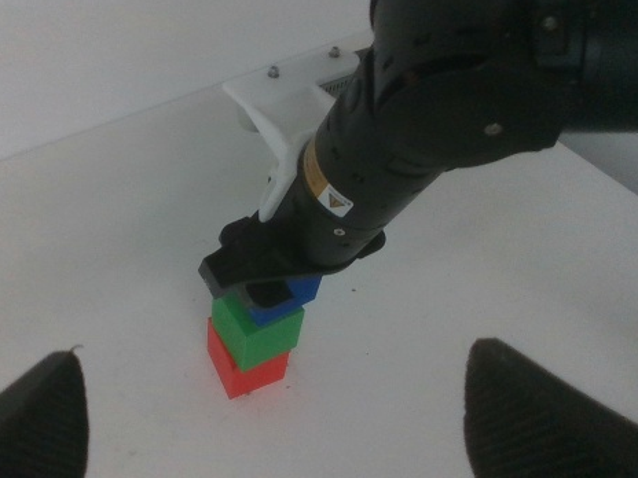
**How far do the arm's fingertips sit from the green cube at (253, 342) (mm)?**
330mm

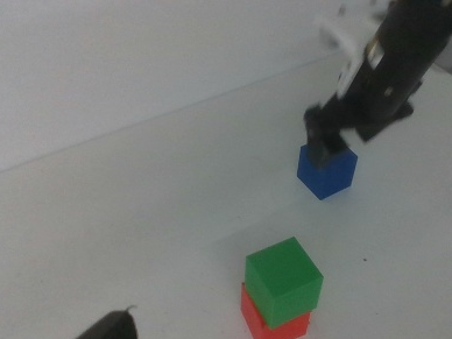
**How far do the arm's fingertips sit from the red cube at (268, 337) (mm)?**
381mm

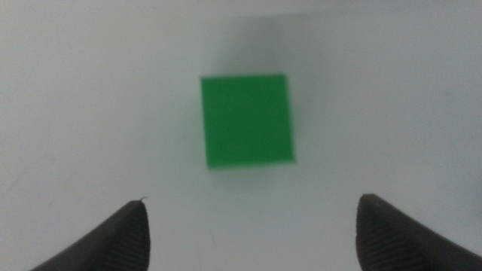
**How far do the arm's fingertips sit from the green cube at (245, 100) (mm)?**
90mm

